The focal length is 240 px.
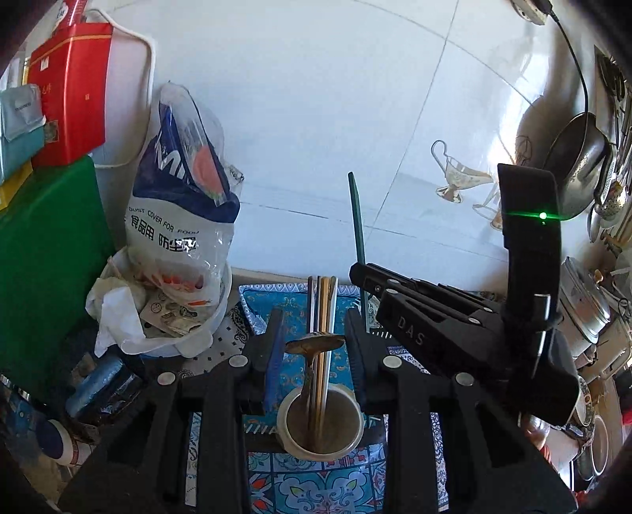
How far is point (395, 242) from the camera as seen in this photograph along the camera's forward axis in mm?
378

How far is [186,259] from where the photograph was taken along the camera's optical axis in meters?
0.22

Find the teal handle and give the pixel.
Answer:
(357, 221)

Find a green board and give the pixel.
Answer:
[48,268]

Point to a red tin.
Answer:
(69, 90)

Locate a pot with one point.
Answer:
[585, 304]

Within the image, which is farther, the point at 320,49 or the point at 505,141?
the point at 505,141

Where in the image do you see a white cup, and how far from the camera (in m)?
(321,428), 0.233 m

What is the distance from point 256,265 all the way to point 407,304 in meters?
0.32

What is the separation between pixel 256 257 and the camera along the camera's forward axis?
385 mm

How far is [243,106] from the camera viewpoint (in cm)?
23.5

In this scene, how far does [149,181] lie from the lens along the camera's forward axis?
17.4 cm

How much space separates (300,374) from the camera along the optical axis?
1.094 feet

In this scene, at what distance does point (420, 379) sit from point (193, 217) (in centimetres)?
21.3

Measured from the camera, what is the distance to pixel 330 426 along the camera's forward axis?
233 mm

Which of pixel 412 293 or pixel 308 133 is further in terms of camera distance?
pixel 308 133

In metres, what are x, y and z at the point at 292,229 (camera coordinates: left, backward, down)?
(0.036, -0.353, -0.038)

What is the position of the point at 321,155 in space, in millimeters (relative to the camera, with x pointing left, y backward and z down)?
(-6, -283, -123)

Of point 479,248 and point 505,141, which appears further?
point 479,248

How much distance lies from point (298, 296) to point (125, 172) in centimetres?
35.8

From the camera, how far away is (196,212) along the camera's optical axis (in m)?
0.20

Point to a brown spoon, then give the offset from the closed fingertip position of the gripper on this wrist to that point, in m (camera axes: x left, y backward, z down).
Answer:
(313, 343), offset (0.001, 0.017, 0.008)

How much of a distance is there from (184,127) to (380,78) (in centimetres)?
21.4
